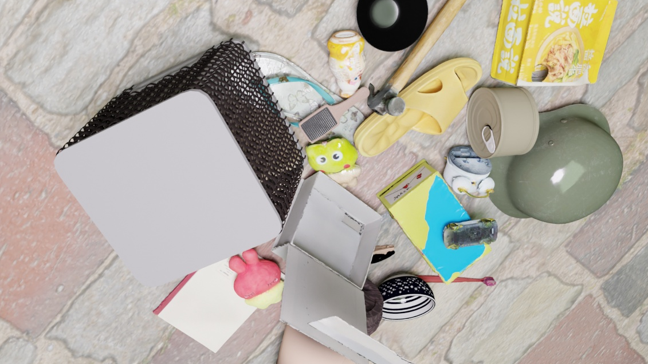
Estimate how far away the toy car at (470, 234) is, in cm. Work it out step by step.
Edges: (443, 237), (497, 229)
Physical span parallel to the image plane ≈ 10.2 cm
Span in the image = √((497 - 443)² + (237 - 229)²) = 55 px
Focal length ≈ 530 px
Distance = focal length × physical span / span in the image = 530 × 10.2 / 55 = 98.3 cm
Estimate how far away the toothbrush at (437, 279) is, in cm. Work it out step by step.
Edges: (421, 279), (496, 281)
Physical span parallel to the image plane ≈ 15.5 cm
Span in the image = √((496 - 421)² + (281 - 279)²) = 75 px
Distance = focal length × physical span / span in the image = 530 × 15.5 / 75 = 109.5 cm
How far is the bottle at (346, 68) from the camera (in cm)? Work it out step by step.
Edges: (345, 30), (346, 98)
Physical span parallel to the image plane ≈ 11.6 cm
Span in the image = √((346 - 345)² + (98 - 30)²) = 68 px
Distance = focal length × physical span / span in the image = 530 × 11.6 / 68 = 90.4 cm
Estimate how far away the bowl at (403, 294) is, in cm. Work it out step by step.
Edges: (382, 296), (434, 296)
Physical span parallel to the image plane ≈ 10.4 cm
Span in the image = 434 - 382 = 52 px
Distance = focal length × physical span / span in the image = 530 × 10.4 / 52 = 106.0 cm
